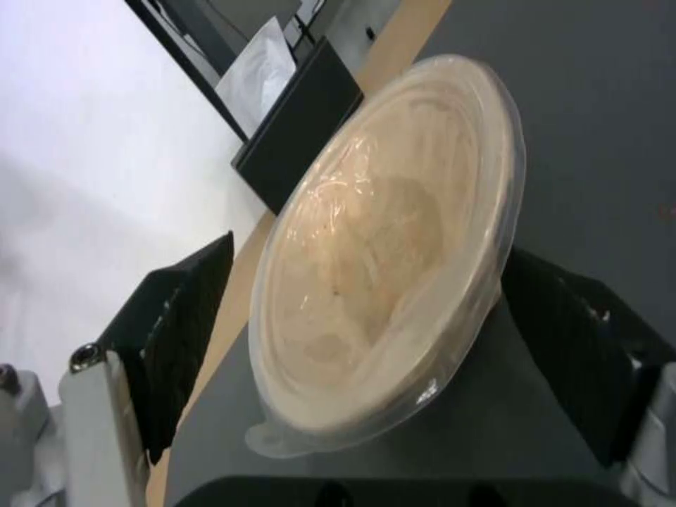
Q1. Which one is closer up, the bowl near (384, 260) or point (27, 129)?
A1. the bowl near (384, 260)

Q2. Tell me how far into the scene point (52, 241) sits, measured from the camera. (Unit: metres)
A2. 0.53 m

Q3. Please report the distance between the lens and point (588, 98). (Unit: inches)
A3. 7 in

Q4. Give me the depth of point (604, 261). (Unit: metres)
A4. 0.14 m

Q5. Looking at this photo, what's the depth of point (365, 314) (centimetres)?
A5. 19 cm

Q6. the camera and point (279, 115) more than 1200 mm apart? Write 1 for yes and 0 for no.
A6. 0

